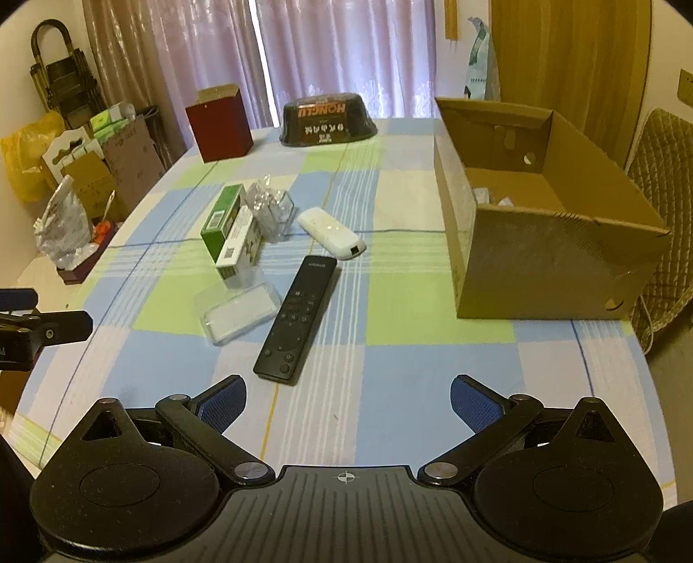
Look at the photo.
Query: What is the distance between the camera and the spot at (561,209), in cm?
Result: Approximately 40.8 cm.
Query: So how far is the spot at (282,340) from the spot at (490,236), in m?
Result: Approximately 0.202 m.
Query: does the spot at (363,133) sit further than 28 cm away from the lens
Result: Yes.
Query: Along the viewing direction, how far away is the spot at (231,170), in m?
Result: Approximately 0.593 m.
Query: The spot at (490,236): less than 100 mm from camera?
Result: No.
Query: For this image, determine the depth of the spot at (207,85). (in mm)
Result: Approximately 1286 mm.
